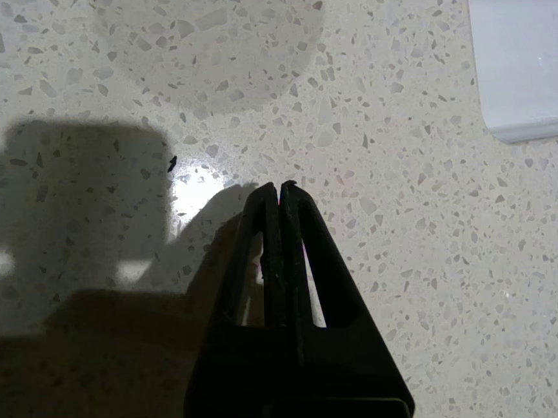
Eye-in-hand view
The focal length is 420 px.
How far does pixel (80, 10) lie from the point of view of this shot?
[1] 23.8 cm
[2] 44.0 cm
[3] 12.8 cm
3
What's the camera depth reading for pixel (340, 158)?
[1] 4.2 cm
[2] 30.9 cm
[3] 15.9 cm
[4] 8.1 cm
3
Tell which is farther away: pixel (505, 372) or pixel (126, 305).
[1] pixel (505, 372)
[2] pixel (126, 305)
1
What distance is there between pixel (126, 305) and pixel (80, 10)?
[1] 9.7 cm
[2] 4.7 cm
1
